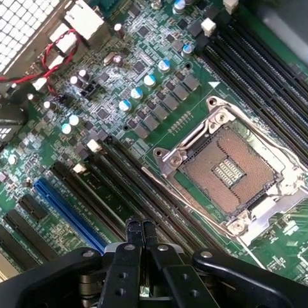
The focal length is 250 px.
Is the empty processor socket at x=231, y=169 more than 10 cm wide, edge to edge? Reply YES or NO. NO.
Estimate how far from the lens the empty processor socket at x=231, y=169 is. I need it in cm. Digits only. 19.4
